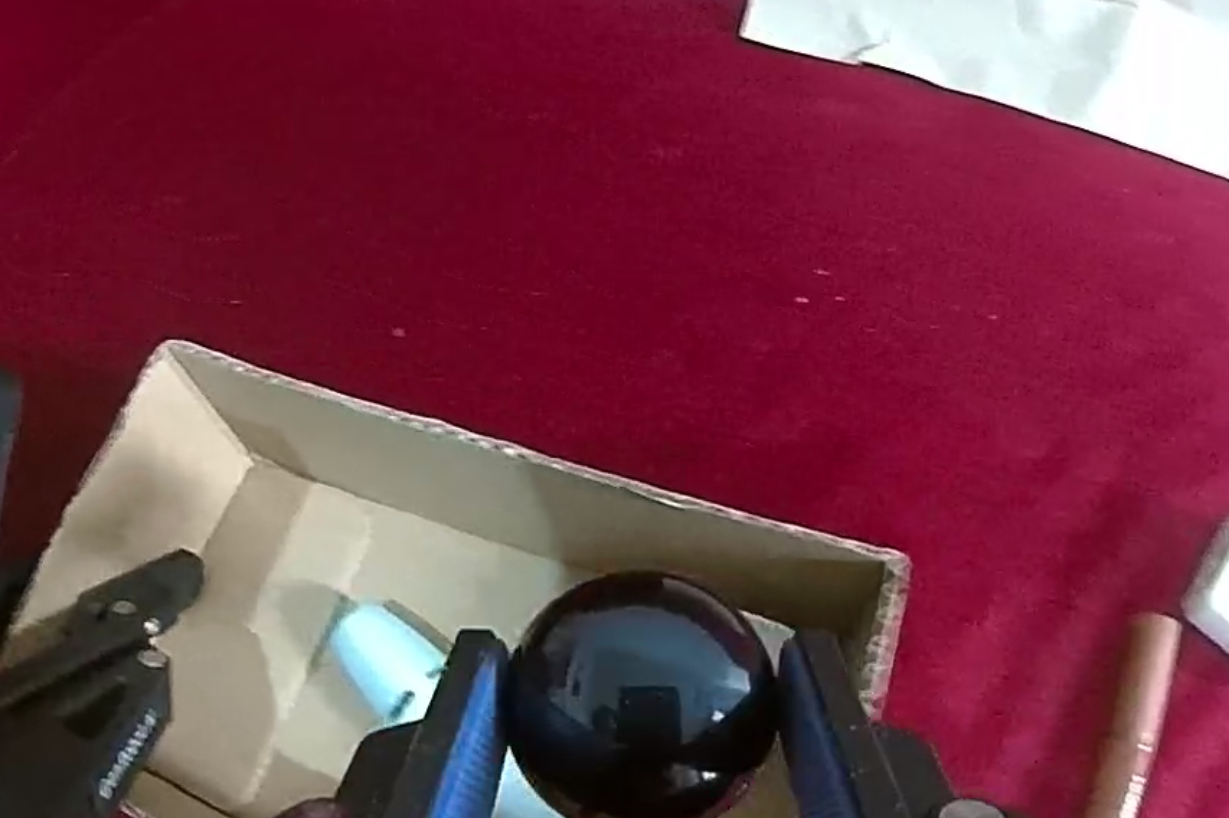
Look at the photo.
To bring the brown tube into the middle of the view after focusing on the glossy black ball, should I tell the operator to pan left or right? right
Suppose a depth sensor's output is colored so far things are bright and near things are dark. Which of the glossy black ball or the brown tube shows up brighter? the brown tube
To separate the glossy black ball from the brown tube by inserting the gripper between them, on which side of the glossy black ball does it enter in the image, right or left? right
